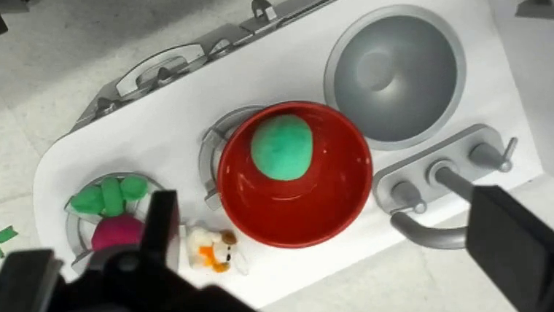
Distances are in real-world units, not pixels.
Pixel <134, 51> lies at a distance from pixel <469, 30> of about 24.0 in.
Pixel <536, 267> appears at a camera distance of 5.4 in.
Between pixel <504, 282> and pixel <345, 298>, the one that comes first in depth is pixel <504, 282>.
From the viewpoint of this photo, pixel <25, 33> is 36.7 in away.
